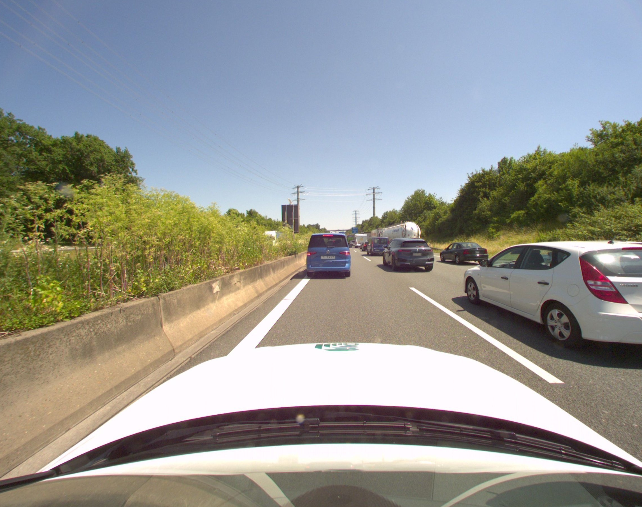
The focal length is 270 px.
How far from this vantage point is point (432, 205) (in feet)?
229

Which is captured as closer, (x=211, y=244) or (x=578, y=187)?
(x=211, y=244)

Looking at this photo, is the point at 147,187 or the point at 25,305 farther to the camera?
the point at 147,187

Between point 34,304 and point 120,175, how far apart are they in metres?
2.47

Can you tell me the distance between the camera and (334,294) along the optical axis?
791 cm

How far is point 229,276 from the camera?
250 inches

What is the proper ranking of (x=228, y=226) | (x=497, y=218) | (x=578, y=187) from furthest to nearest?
1. (x=497, y=218)
2. (x=578, y=187)
3. (x=228, y=226)

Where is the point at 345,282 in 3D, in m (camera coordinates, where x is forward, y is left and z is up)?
(9.94, -0.91, -1.03)

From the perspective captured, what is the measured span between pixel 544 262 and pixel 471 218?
43.0 m

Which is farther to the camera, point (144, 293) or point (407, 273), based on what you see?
point (407, 273)

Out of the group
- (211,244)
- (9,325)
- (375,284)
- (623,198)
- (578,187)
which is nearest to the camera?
(9,325)

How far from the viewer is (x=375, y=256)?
1078 inches

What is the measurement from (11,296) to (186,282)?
223 centimetres

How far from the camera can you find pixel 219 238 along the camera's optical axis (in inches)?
247

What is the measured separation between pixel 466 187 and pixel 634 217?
28.5 meters

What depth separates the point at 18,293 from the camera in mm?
2930

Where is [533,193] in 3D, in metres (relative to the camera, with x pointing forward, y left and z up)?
(32.69, -26.74, 7.44)

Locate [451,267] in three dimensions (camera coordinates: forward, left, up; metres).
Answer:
(14.99, -7.34, -0.76)

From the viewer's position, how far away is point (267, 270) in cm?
957

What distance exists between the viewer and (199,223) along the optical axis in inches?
212

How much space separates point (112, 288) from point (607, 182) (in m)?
32.7

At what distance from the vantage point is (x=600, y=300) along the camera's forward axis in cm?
323

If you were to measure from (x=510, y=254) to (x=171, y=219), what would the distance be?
6.17 metres
